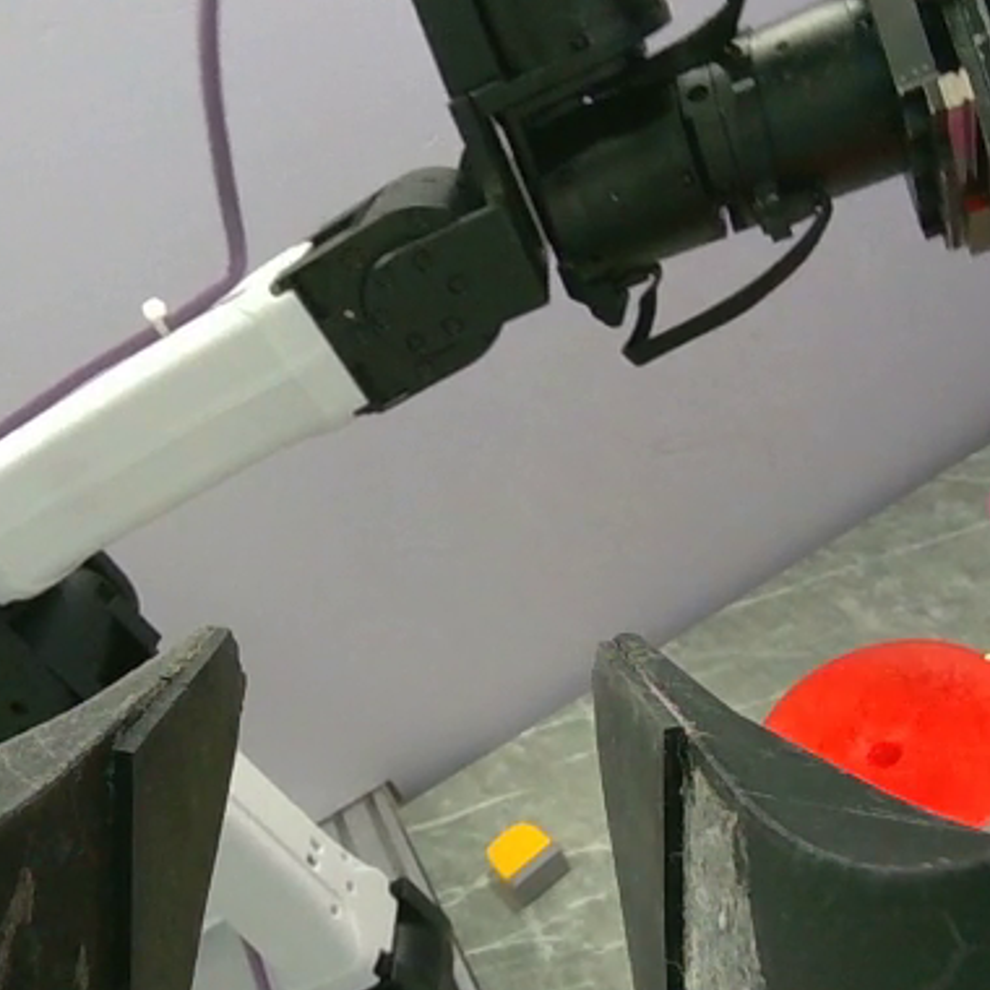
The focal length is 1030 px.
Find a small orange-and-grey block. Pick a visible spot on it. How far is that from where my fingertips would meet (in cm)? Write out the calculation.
Where the fingertips would meet: pixel (435, 642), depth ~ 14.9 cm
Small orange-and-grey block: pixel (527, 861), depth ~ 71.6 cm
Forward = object depth - fingertip depth = 71.6 - 14.9 = 56.7 cm
Right of the fingertips ~ 5.2 cm
Down from the fingertips ~ 21.7 cm
Total distance = sqrt(forward**2 + right**2 + down**2) = sqrt(56.7**2 + 5.2**2 + 21.7**2) = 60.9 cm
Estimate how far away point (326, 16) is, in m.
0.668
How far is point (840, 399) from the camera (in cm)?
89.1
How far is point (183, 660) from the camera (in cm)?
13.0
